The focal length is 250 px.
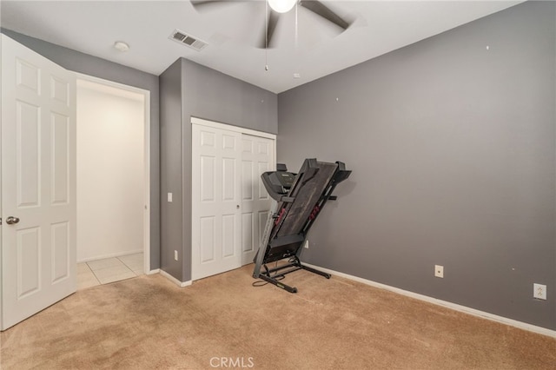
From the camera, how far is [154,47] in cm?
271

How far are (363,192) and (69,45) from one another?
365 cm

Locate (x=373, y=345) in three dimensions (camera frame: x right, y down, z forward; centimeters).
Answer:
(71, 119, 186)

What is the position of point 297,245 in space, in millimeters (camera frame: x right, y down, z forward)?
(260, 803, 3328)

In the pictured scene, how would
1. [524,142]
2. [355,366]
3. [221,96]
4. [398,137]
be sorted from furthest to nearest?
[221,96] > [398,137] > [524,142] > [355,366]

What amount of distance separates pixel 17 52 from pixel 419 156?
382 cm

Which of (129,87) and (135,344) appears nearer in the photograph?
(135,344)

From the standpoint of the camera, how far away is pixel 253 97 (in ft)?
12.4

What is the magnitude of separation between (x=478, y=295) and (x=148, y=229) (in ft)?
12.2

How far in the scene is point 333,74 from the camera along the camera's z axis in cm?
337

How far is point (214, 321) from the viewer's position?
85.2 inches

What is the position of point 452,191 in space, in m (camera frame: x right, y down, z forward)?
(1.70, 0.06, 2.44)

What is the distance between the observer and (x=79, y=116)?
3857 mm

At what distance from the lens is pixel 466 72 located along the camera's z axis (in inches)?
93.0

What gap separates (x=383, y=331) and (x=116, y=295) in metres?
2.67

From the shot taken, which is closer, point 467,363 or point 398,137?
point 467,363

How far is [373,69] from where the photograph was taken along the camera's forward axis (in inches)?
117

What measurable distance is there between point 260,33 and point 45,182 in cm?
252

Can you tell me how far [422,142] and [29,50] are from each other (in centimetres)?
380

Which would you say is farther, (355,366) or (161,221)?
(161,221)

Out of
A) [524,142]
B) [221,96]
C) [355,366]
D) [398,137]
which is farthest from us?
[221,96]

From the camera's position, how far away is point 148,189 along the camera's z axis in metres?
3.31

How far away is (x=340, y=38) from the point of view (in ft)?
8.40
